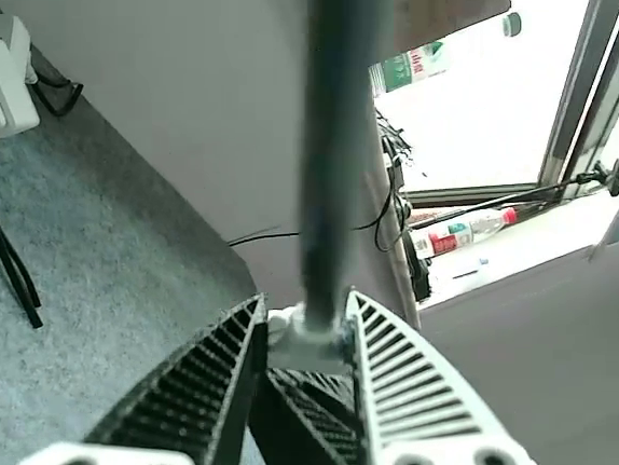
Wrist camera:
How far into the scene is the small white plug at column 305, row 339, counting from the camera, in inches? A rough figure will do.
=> 5 in
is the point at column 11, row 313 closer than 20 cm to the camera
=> No
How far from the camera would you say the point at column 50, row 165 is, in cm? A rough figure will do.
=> 38 cm
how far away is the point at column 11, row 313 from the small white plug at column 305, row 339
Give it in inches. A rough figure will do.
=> 9 in
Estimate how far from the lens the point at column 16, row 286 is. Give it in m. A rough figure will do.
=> 0.29 m
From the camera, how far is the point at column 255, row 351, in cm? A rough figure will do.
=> 12 cm
